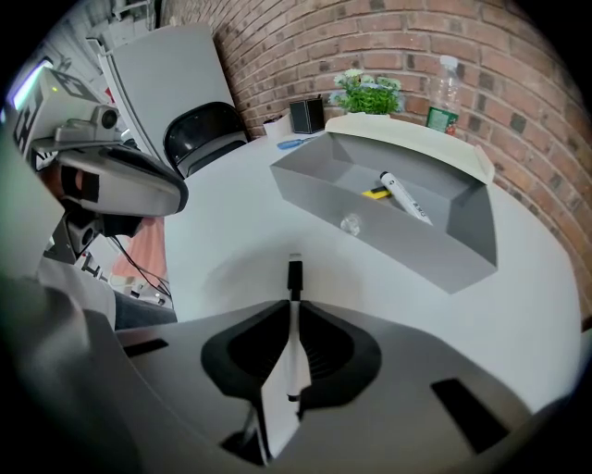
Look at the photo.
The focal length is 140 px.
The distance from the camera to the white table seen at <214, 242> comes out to 18.2 cm.
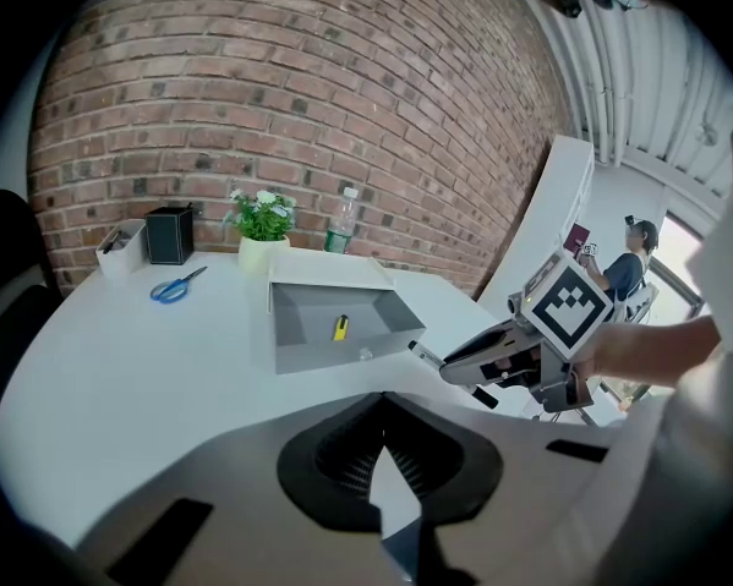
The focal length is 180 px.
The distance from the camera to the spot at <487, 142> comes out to 58.7 cm.
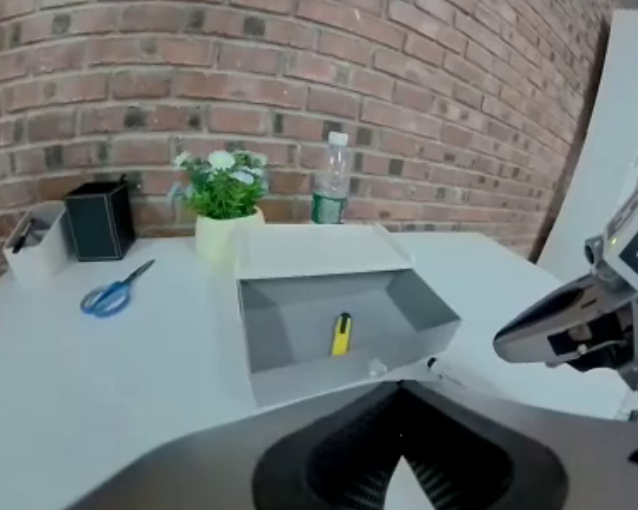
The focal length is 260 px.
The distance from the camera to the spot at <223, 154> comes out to 37.2 cm.
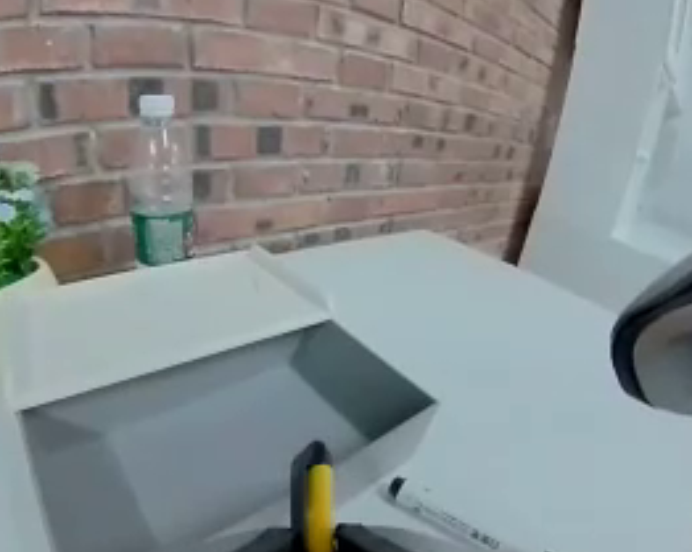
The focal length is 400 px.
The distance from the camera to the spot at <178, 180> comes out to 37.4 cm.
